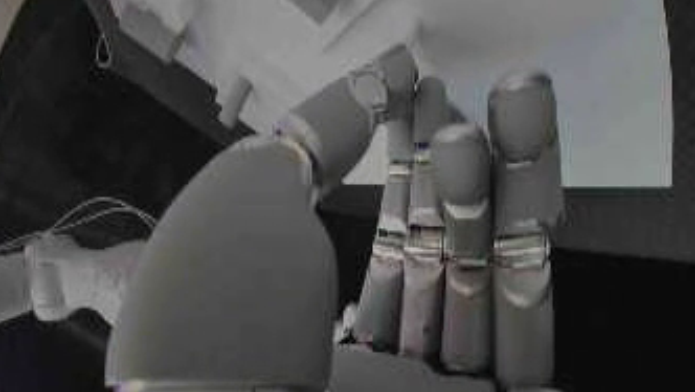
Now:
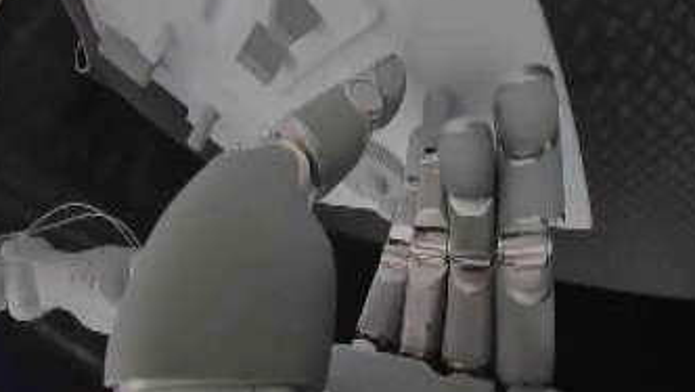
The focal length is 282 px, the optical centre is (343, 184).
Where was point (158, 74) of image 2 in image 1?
[183, 51]
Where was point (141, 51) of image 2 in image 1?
[164, 23]
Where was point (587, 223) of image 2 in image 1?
[665, 180]
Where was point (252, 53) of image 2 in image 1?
out of view
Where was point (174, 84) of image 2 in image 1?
[201, 62]
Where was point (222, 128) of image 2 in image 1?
[255, 102]
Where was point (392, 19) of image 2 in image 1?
out of view
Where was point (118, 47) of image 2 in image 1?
[139, 23]
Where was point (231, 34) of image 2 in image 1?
out of view
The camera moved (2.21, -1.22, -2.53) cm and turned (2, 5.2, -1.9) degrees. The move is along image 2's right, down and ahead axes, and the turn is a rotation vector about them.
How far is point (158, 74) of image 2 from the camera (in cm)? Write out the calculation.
Same point in image 1: (183, 51)
Lens distortion: too large to triangulate
Estimated depth: about 29.0 cm
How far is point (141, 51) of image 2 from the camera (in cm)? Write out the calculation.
Same point in image 1: (164, 23)
Lens distortion: too large to triangulate
Estimated depth: about 21.8 cm
